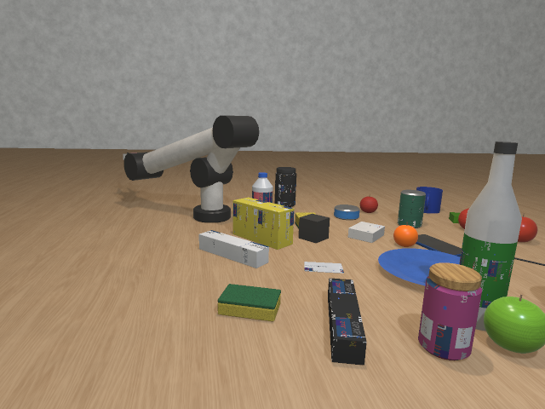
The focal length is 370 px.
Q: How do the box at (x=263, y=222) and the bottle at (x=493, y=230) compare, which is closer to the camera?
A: the bottle
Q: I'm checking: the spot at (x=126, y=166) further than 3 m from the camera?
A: nope
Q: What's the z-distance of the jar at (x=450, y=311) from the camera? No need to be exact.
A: 0.51 m
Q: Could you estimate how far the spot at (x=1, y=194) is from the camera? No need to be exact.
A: 1.45 m
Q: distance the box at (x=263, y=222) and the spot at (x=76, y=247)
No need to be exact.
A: 0.47 m
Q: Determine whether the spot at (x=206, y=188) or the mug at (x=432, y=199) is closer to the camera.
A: the spot at (x=206, y=188)
